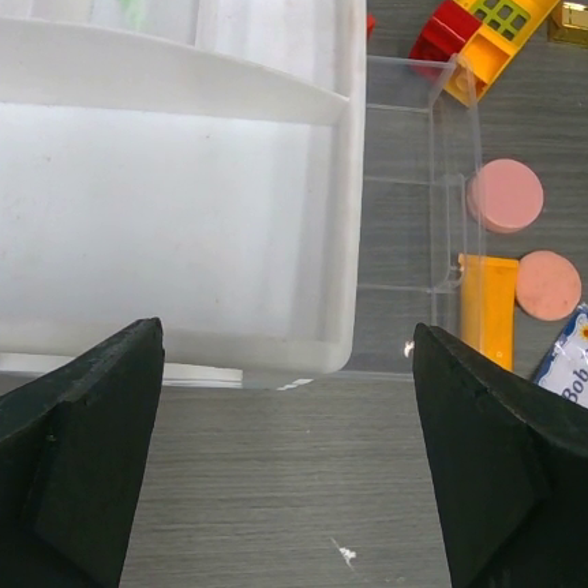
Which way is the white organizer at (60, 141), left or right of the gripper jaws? Left
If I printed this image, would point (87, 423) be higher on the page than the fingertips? No
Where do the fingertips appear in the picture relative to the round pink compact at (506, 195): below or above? Below
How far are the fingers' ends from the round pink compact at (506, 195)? Approx. 0.338 m
